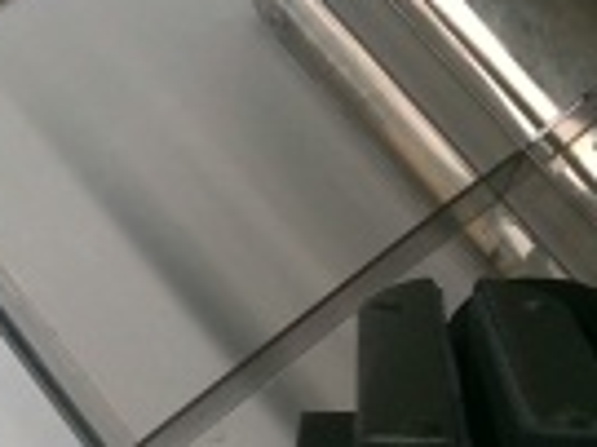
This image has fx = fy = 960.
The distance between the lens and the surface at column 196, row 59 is 0.229 meters.
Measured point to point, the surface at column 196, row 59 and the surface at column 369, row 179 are 0.049 meters apart.
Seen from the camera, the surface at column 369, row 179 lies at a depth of 0.218 meters.
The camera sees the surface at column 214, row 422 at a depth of 0.198 meters.
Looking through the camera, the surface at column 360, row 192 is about 0.217 meters away.
